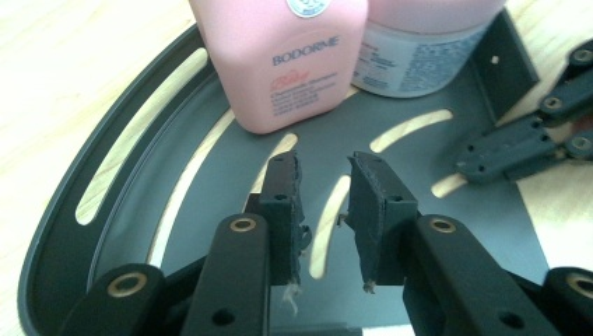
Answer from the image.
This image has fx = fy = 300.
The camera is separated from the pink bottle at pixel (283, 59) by 0.120 metres.
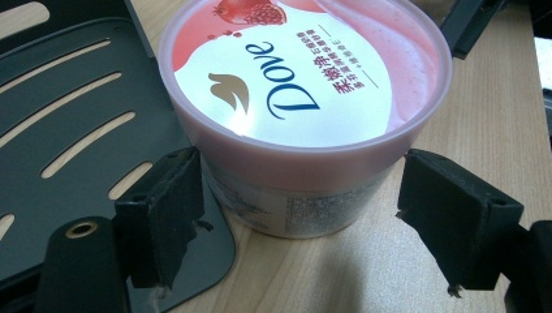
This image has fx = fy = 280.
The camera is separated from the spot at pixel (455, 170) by 0.073 metres.
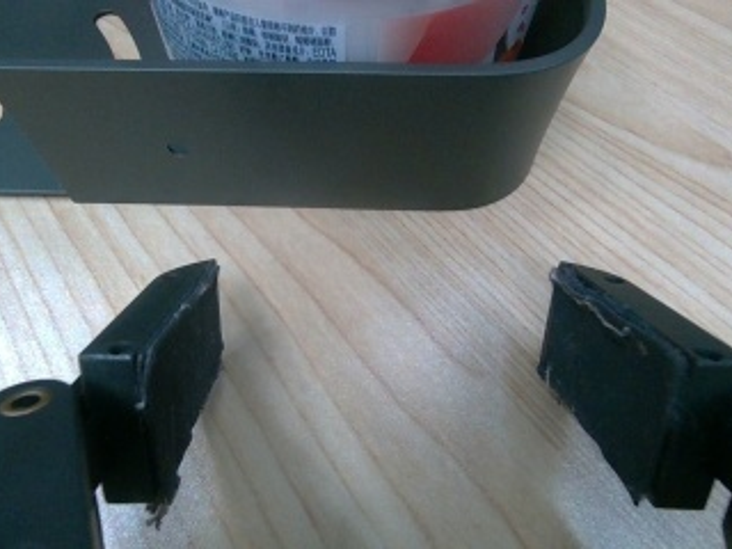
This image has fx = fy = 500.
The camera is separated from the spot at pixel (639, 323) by 0.071 metres.
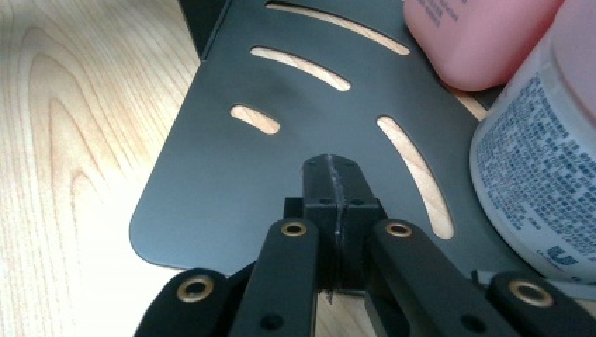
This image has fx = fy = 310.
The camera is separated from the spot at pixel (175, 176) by 0.121 metres.
